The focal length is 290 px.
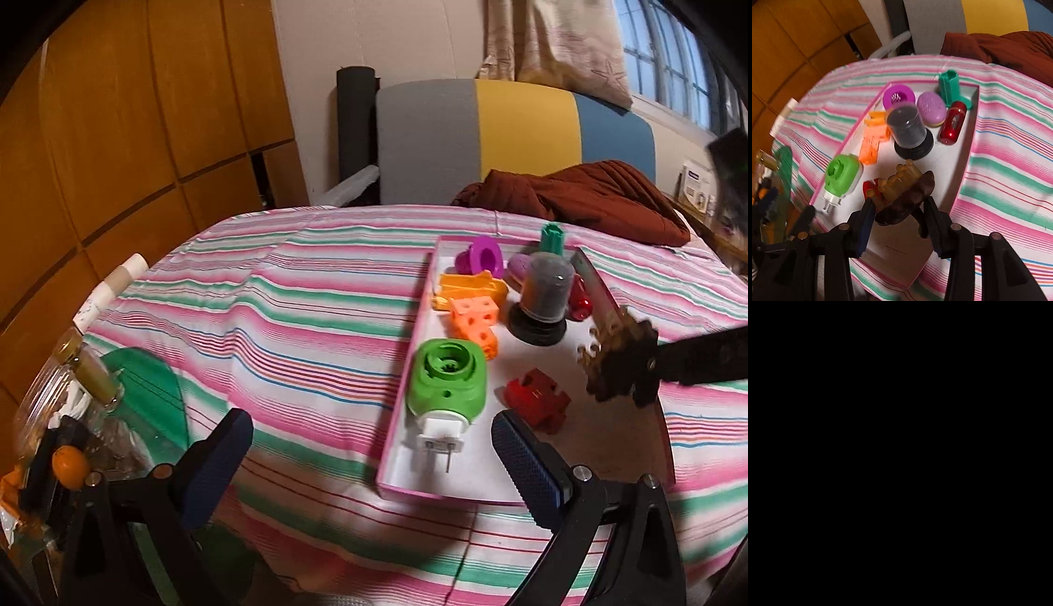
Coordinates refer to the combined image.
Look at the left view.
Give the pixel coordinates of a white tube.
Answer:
(113, 288)

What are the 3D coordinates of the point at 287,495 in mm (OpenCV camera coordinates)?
(-54, 109, 156)

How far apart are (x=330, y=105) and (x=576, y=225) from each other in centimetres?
122.3

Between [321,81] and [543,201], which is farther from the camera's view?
[321,81]

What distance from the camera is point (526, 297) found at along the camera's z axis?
0.698 feet

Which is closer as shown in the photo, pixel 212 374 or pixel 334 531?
pixel 334 531

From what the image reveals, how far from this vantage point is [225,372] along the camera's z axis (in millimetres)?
247

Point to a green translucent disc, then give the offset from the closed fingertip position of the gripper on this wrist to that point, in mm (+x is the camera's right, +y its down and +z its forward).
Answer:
[150,396], offset (-236, 41, 103)

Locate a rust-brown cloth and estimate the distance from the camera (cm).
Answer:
(585, 196), 40.3 cm

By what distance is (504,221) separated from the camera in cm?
42.1

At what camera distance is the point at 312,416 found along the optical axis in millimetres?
201

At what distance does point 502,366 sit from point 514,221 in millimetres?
332

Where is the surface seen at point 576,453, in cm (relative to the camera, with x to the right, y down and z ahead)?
(13.6, 8.5, 13.9)

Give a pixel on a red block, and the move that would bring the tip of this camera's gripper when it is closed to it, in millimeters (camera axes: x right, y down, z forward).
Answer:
(537, 396), offset (112, 12, 33)

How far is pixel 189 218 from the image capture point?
2.443 ft

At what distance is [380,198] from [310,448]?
1.03 m

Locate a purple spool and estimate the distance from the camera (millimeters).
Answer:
[481, 256], 284 millimeters

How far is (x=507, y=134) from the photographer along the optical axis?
735mm

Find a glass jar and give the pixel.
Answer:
[97, 376]

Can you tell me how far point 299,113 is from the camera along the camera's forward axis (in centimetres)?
111.4

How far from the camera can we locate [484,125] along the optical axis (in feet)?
2.46

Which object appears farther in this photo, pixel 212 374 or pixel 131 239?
pixel 131 239

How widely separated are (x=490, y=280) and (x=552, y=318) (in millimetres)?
75
